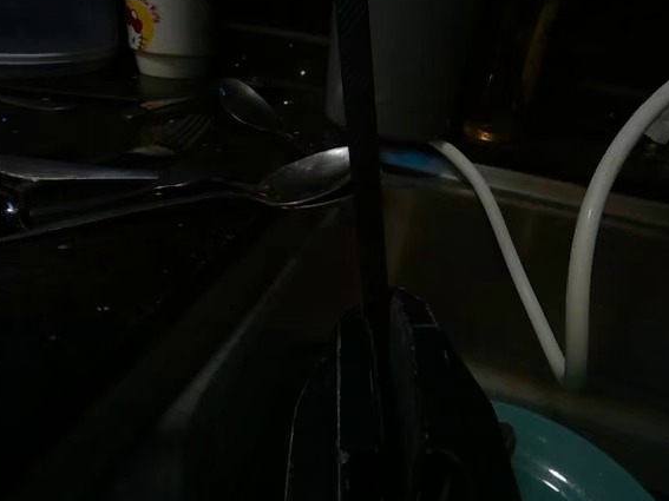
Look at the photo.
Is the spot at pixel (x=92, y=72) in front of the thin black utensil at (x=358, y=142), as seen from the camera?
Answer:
no
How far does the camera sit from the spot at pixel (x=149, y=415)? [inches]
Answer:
6.2 inches
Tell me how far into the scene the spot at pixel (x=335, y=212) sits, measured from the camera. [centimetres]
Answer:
30.3 centimetres
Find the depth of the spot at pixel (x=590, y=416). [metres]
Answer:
0.395 metres
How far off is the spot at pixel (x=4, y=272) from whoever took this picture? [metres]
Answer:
0.177 metres
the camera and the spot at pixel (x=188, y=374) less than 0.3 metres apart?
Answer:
yes
